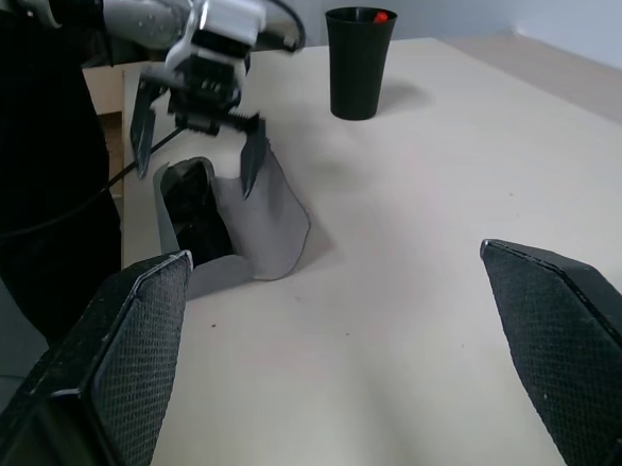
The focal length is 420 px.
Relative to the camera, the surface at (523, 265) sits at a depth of 8.4 cm.
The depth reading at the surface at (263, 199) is 37.9 cm.
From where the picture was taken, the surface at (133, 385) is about 6.5 cm away.
